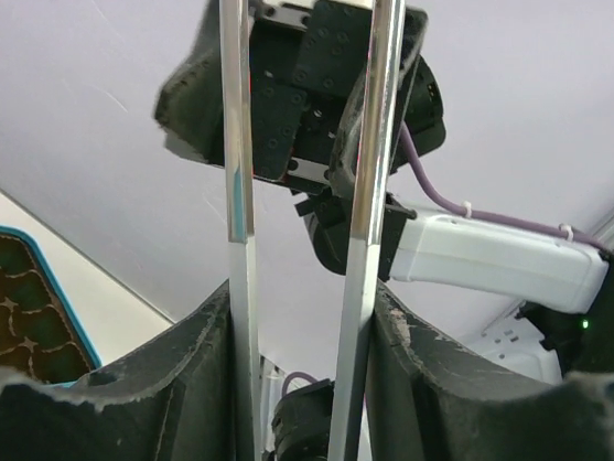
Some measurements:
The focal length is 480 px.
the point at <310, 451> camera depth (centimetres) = 40.3
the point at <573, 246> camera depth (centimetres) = 39.0
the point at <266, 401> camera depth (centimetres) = 65.8
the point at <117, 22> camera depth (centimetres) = 62.2
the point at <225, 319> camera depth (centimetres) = 10.6
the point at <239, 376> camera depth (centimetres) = 11.2
